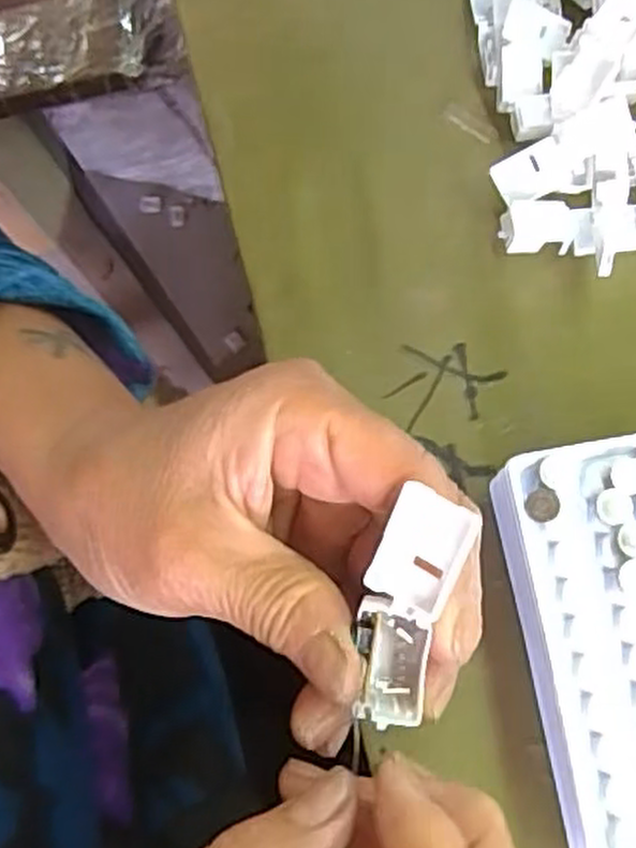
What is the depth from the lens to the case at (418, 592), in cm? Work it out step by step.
Opposite edges: (441, 495), (368, 725)
Physical span across the line of sight ≈ 5.6 cm
Span in the image = √((441 − 368)² + (725 − 495)²) = 241 px
Focal length ≈ 830 px
Depth = focal length × physical span / span in the image = 830 × 5.6 / 241 = 19.3 cm
